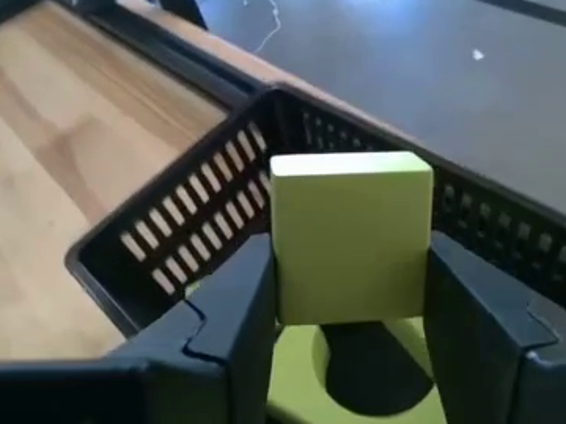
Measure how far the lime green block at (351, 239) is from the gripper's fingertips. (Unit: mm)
13 mm
